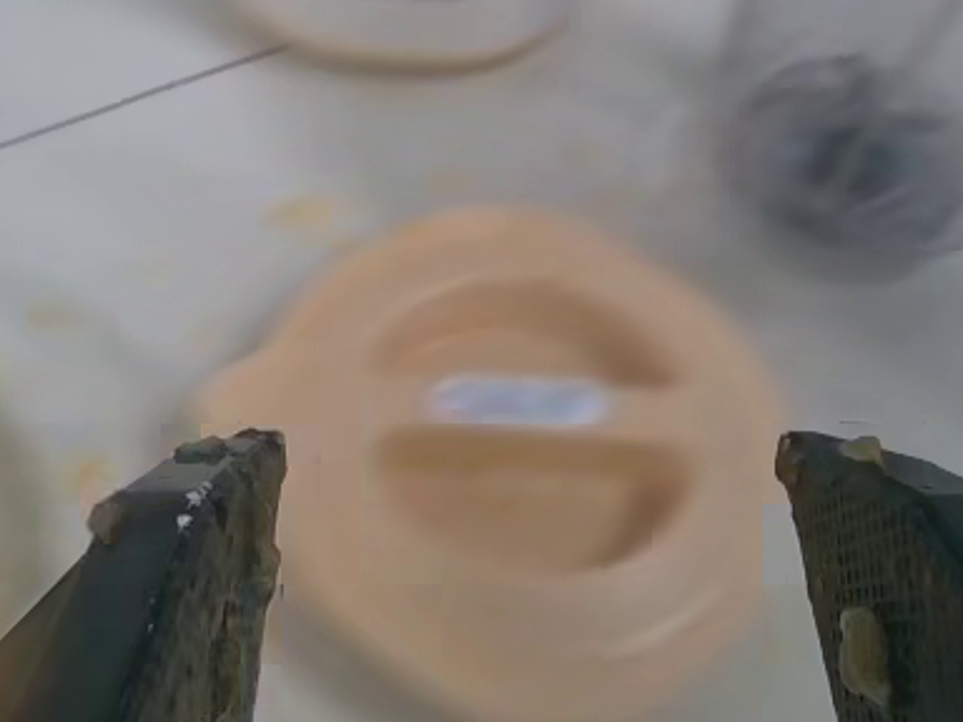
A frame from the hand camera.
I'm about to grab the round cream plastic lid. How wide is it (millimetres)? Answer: approx. 123 mm
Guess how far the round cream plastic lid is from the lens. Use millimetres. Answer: approx. 218 mm
